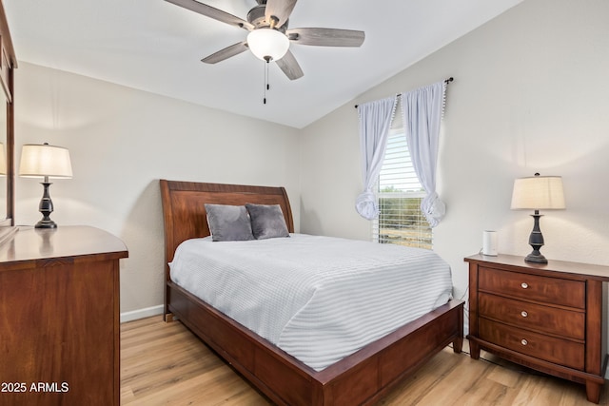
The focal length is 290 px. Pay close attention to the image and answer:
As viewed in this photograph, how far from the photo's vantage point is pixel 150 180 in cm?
313

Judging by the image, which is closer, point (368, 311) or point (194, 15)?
point (368, 311)

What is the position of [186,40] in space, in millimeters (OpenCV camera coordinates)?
(-963, -1333, 2412)

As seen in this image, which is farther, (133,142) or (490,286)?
(133,142)

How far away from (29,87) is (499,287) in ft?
13.5

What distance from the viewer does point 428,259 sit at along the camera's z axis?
7.32 ft

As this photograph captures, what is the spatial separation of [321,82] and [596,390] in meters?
3.32

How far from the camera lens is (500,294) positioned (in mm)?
2172

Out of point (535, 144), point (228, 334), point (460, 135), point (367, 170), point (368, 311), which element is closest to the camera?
point (368, 311)

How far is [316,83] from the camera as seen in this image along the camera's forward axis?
10.9 ft

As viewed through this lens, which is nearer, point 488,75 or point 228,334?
point 228,334

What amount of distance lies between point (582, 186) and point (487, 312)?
3.82 feet

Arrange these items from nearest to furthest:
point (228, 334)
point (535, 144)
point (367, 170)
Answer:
point (228, 334) < point (535, 144) < point (367, 170)

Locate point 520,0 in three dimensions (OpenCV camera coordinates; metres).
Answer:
(1.81, -1.70, 2.47)

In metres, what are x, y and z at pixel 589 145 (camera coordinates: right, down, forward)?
(2.09, -0.42, 2.16)

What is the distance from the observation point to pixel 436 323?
2078mm

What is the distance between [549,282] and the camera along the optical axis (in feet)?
6.42

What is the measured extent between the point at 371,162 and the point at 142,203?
2.54m

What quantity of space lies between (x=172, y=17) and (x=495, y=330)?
3327mm

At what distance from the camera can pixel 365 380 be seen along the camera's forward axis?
1.53m

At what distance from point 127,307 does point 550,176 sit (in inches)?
154

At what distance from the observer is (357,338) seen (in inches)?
61.0

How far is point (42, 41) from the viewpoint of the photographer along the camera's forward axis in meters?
2.27
